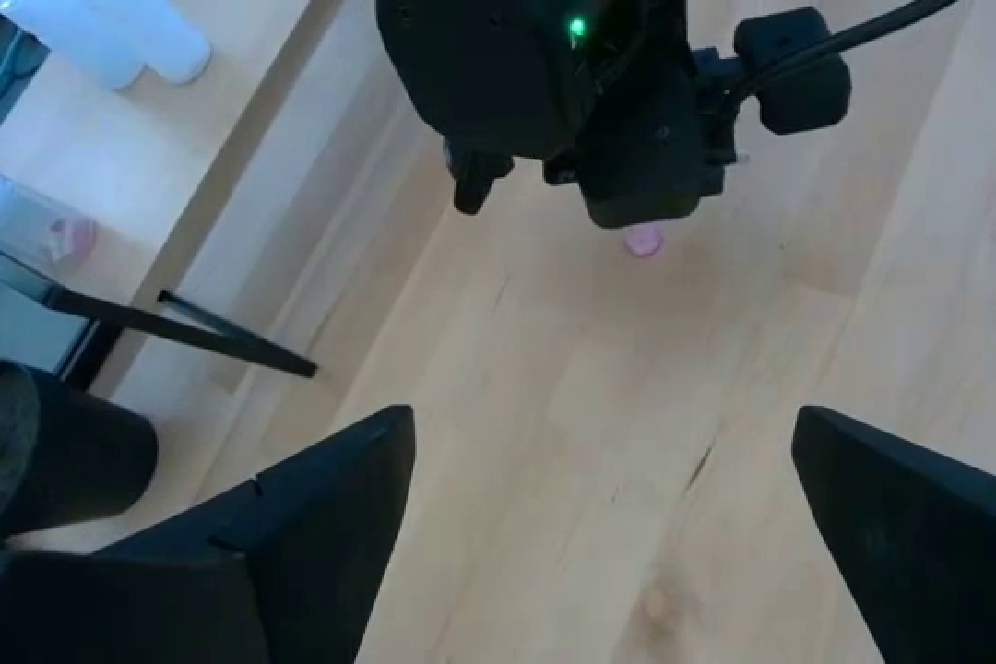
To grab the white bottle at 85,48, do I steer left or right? left
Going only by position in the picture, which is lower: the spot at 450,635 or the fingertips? the spot at 450,635
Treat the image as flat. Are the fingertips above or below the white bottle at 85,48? below
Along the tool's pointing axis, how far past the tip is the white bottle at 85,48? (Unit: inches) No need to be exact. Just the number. 11
